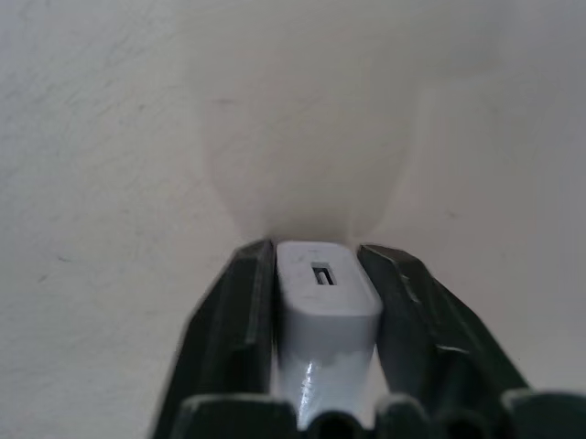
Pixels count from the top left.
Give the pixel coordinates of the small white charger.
[322, 293]
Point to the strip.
Strip not found
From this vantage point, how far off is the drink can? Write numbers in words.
Drink can not visible
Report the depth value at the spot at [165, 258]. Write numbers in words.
Eleven centimetres
